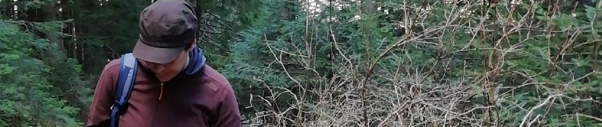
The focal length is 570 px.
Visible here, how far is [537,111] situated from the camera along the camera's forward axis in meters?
6.21

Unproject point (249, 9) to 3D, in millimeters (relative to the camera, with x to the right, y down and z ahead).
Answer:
(-1088, -1135, 11808)

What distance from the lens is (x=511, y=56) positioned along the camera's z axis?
6.55 meters

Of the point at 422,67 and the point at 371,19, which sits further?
the point at 371,19

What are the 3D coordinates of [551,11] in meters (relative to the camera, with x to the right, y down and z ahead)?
(2.49, -0.52, 6.12)

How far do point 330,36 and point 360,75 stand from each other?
2.18m

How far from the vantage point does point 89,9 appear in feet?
32.9

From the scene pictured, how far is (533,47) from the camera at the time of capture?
20.2ft

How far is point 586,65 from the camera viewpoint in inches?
241

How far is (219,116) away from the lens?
212 centimetres

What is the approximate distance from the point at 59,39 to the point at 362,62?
4525 millimetres

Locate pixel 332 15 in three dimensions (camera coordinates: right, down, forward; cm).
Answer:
(47, -75, 899)

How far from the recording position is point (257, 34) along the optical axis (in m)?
10.0

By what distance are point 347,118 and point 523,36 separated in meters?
2.21

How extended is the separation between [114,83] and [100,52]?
8.62 m

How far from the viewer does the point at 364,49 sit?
8.43m

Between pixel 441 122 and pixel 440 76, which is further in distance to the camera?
pixel 440 76

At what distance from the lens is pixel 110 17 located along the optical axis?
397 inches

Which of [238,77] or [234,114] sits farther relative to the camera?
[238,77]

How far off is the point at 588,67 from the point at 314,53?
3.50 m

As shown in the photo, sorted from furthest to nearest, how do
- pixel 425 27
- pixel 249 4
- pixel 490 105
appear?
pixel 249 4 > pixel 425 27 > pixel 490 105

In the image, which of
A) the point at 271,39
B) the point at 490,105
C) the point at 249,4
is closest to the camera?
the point at 490,105

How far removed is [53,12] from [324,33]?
4398 millimetres
